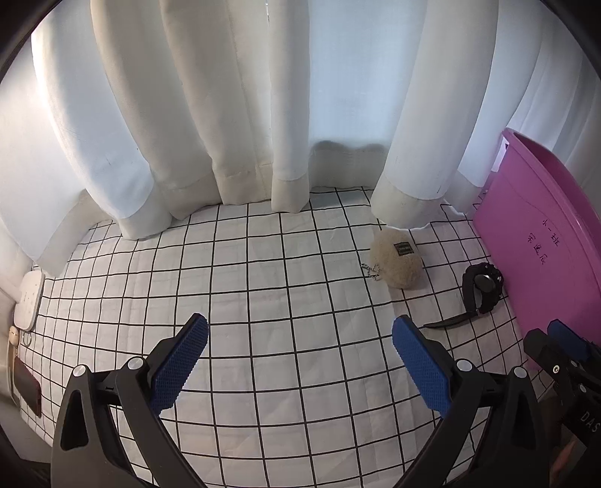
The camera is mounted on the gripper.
### What's the distance from my viewpoint to pixel (383, 101)?
~23.9 cm

### Please compare pixel (321, 273) and pixel (438, 116) and say which is nearer to the camera.
pixel (438, 116)

### the depth at pixel (266, 306)?
~25.7 cm

### What distance separates pixel (260, 335) from pixel (266, 306)?
~3.5 cm

